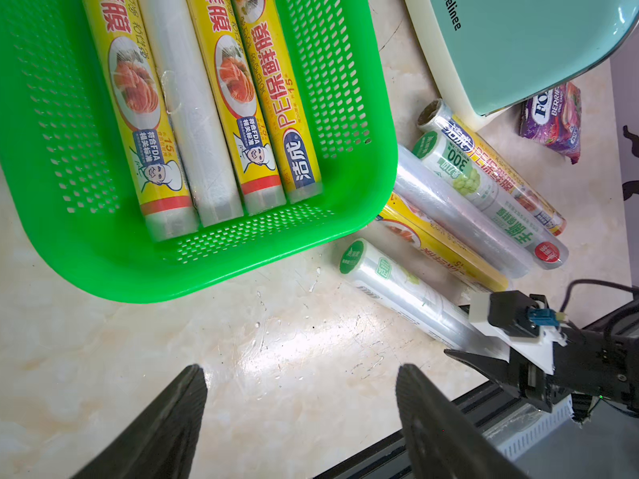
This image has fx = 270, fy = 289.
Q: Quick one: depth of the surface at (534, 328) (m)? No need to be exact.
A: ~0.28 m
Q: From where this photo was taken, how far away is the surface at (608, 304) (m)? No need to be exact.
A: ~0.61 m
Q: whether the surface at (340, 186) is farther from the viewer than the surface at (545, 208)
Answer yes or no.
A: no
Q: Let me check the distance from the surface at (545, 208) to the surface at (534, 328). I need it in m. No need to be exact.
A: ~0.25 m
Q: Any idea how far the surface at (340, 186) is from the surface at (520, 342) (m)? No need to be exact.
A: ~0.23 m
